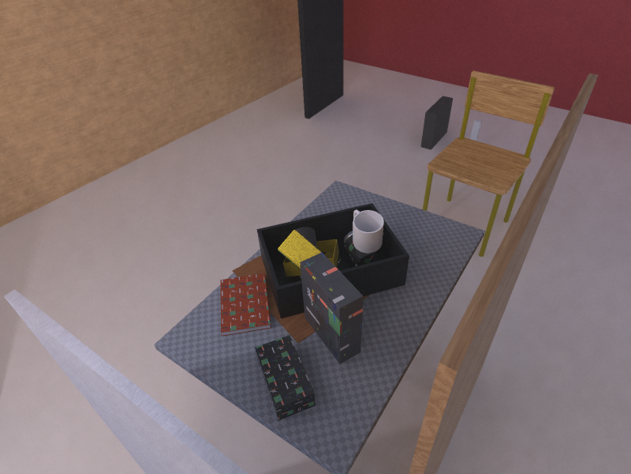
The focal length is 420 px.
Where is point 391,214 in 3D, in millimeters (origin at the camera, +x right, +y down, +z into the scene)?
(272, -80, 1510)

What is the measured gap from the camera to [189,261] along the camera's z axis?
8.183 ft

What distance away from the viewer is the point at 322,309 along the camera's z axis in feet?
3.351

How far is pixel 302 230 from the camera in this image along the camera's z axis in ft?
4.094

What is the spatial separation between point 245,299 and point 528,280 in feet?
5.621

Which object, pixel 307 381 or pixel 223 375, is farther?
pixel 223 375

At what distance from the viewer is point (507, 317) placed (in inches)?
82.57

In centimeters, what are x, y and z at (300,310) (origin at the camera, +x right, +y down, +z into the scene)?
(-4.1, 20.4, 118.1)

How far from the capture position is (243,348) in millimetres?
1113

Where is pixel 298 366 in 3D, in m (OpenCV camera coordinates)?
(-0.040, 0.305, 1.001)

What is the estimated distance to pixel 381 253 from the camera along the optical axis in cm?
135.6

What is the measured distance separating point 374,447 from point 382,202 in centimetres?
95.5

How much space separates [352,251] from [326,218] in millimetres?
136

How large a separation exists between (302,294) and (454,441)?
3.327 feet

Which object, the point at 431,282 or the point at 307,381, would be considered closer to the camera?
the point at 307,381

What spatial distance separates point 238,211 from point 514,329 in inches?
70.40

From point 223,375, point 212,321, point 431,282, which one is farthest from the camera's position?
point 431,282

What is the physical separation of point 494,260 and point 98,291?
2303mm

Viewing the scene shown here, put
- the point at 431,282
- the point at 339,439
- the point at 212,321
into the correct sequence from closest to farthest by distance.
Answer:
1. the point at 339,439
2. the point at 212,321
3. the point at 431,282

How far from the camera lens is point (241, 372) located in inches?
41.77

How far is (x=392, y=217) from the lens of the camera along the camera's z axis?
1.497 meters

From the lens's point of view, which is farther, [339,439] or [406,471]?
[406,471]

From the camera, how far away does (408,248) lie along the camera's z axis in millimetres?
1375
